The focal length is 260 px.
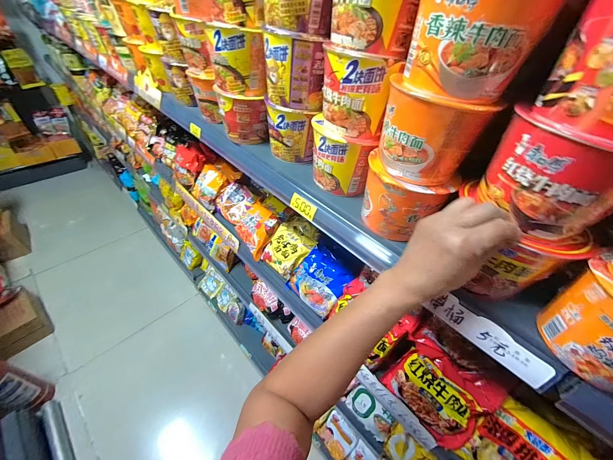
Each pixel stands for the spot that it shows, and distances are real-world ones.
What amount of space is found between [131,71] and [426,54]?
41.13 inches

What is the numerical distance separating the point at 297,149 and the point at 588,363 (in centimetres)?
51.2

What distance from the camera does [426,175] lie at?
0.332 m

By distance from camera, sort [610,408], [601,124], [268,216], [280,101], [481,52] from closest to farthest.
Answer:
[601,124] < [481,52] < [610,408] < [280,101] < [268,216]

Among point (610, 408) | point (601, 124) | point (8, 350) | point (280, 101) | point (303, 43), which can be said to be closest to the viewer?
point (601, 124)

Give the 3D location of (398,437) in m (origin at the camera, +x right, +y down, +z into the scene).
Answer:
(0.257, 0.583, 0.724)

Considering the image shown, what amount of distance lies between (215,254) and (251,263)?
1.433 feet

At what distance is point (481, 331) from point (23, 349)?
2.177 metres

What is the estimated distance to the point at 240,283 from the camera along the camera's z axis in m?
1.175

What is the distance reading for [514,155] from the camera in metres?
0.255

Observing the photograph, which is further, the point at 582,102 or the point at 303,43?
the point at 303,43

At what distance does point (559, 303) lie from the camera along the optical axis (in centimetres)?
29.6

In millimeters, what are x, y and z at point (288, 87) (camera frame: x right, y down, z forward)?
(-31, -249, 451)

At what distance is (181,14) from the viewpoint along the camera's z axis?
526 mm

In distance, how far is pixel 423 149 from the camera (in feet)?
0.998

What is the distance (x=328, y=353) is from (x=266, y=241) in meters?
0.528

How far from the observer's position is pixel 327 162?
0.449 meters

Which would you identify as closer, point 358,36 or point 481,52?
point 481,52

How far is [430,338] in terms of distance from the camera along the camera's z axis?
50.9 centimetres

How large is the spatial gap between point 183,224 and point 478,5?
1.423m

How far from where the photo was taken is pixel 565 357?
0.945 feet

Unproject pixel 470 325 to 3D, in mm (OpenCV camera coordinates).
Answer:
(217, 126, 341)

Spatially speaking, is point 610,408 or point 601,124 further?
point 610,408
